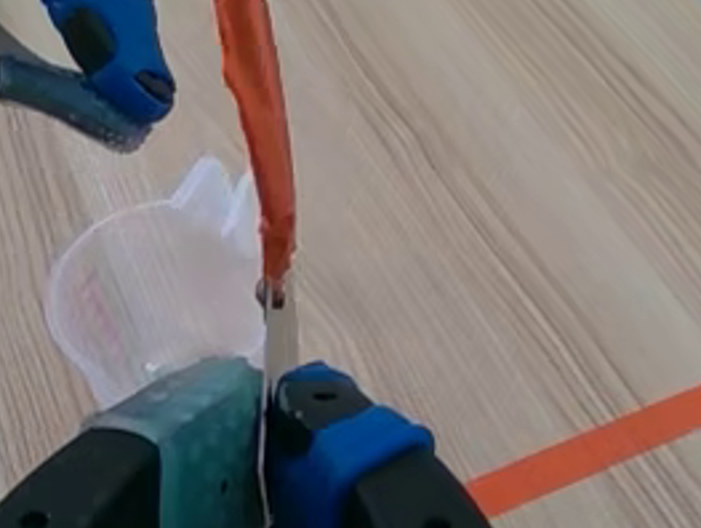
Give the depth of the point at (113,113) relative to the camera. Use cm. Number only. 21.6
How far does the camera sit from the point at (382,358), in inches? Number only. 19.3
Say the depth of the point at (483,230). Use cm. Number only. 53.8
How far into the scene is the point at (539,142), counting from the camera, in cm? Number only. 57.6
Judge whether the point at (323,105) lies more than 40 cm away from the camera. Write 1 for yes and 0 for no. 1
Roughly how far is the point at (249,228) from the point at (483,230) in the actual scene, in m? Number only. 0.147
